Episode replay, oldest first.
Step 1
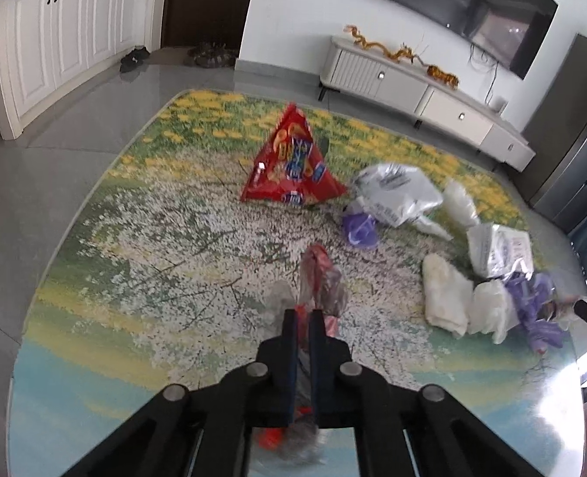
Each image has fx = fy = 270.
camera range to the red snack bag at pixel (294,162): 217 millimeters.
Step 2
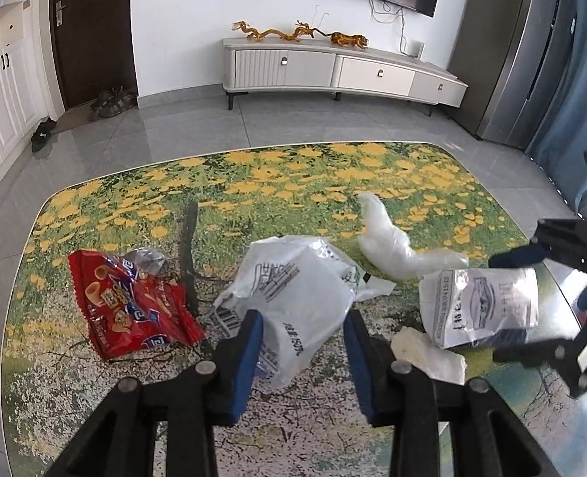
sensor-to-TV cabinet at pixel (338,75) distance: 1414 millimeters.
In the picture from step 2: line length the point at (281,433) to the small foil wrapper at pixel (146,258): 143 millimeters.
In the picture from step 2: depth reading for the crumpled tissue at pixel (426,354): 154 millimeters.
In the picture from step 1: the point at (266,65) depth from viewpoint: 1607 millimeters.
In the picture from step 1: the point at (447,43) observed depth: 1269 millimeters.
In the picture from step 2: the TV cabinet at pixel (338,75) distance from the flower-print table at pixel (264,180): 1508 millimeters.
